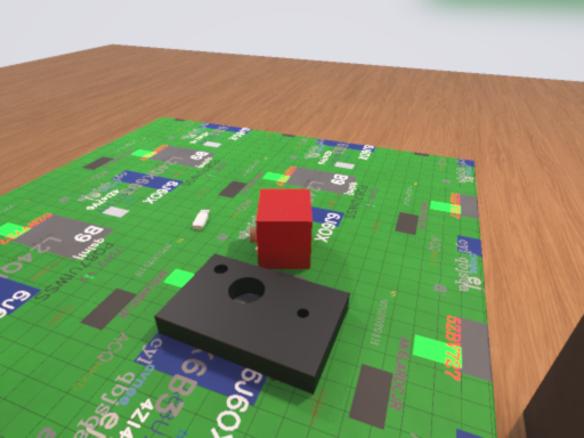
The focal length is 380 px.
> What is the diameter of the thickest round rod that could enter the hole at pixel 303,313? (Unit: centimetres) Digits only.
1.1
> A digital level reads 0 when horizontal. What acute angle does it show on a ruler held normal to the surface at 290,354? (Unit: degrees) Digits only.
90
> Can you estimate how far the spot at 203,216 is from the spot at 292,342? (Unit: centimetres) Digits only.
24.7
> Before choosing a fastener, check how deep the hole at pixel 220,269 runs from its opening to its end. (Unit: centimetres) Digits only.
0.8
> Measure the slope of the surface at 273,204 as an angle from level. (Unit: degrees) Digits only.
0
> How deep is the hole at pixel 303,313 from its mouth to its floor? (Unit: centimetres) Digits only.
1.1
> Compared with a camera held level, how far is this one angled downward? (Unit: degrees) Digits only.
33
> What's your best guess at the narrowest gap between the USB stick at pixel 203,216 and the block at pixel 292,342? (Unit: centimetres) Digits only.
8.2
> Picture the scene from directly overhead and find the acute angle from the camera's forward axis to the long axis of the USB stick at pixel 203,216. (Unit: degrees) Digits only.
5
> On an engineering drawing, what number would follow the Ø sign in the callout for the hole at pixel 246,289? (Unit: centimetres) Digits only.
3.6
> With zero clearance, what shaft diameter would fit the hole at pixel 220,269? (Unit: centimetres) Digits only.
1.5
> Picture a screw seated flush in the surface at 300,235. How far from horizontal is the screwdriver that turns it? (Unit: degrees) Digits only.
0
